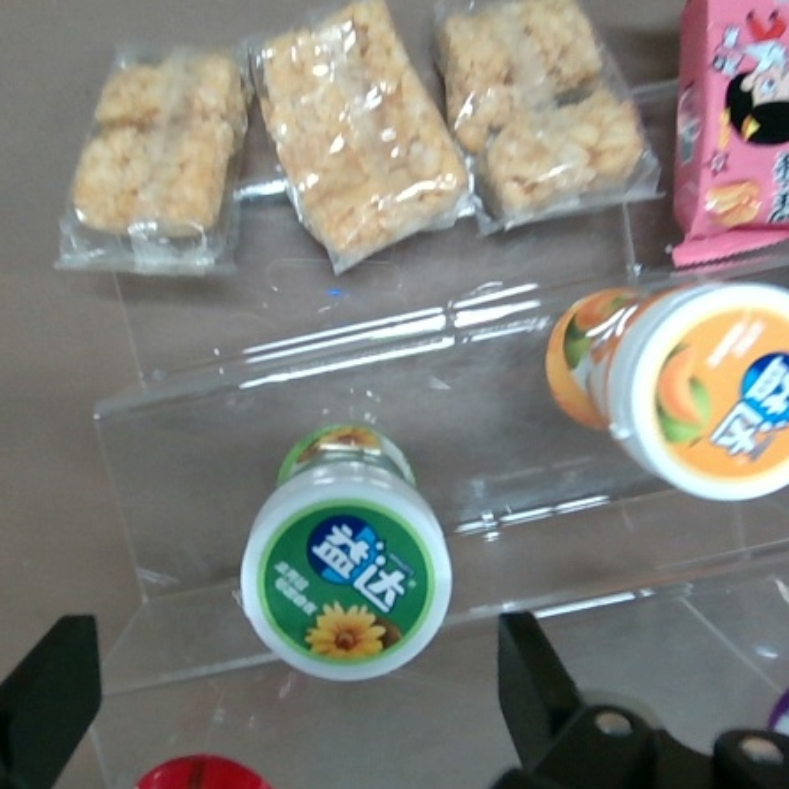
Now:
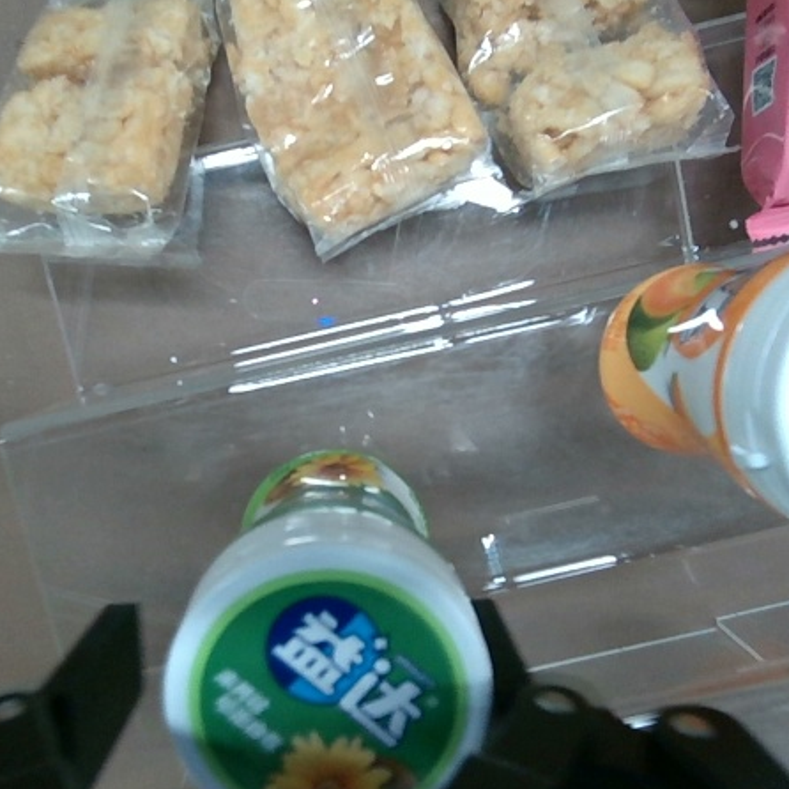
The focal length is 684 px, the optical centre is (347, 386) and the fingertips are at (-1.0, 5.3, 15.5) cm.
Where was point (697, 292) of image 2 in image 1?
[610, 314]
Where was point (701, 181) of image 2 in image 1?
[644, 212]
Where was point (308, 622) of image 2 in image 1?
[334, 532]
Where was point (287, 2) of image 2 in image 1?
[310, 66]
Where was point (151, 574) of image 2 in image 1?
[207, 517]
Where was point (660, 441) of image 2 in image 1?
[585, 420]
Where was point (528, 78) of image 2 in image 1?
[502, 134]
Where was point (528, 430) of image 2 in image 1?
[493, 411]
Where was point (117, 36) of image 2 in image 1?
[175, 93]
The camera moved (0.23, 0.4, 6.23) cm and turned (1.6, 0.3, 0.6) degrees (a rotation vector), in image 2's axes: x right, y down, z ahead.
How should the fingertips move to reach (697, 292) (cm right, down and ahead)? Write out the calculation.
Match in image 1: (610, 314)
Lens distortion: small
Without the rotation = (610, 314) rotated by (-1.6, -0.3, -0.6) degrees = (605, 331)
Parallax in x = 605 - 697 = -92 px
Pixels from centre = 605 - 347 = 258 px
Depth = (focal length × move right - pixels from centre × move ahead) / parallax = (684 × 0.23 - 258 × 6.23) / (-92) = (157.32 - 1607.34) / (-92) = -1450.02 / (-92) = 15.8 cm
Right of the camera = (x - centre x) × depth / focal length = (697 - 347) × 15.8 / 684 = 8.1 cm
Down from the camera = (y - centre y) × depth / focal length = (292 - 386) × 15.8 / 684 = -2.2 cm
From the fingertips = (right, down, depth) - fingertips = (8.1, -2.2, 15.8) - (-1.0, 5.3, 15.5) = (9.1, -7.5, 0.3) cm
Is that point where the fingertips would close? no
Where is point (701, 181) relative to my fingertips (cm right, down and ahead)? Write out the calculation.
Match in image 1: (644, 212)
Lens distortion: small
Without the rotation = (644, 212) rotated by (-1.6, -0.3, -0.6) degrees = (636, 230)
Parallax in x = 636 - 701 = -65 px
Pixels from centre = 636 - 347 = 289 px
Depth = (focal length × move right - pixels from centre × move ahead) / parallax = (684 × 0.23 - 289 × 6.23) / (-65) = (157.32 - 1800.47) / (-65) = -1643.15 / (-65) = 25.3 cm
Right of the camera ≈ 13.3 cm
Down from the camera ≈ -7.7 cm
From the fingertips = (right, down, depth) - fingertips = (13.3, -7.7, 25.3) - (-1.0, 5.3, 15.5) = (14.3, -13.0, 9.8) cm
Is that point where the fingertips would close? no
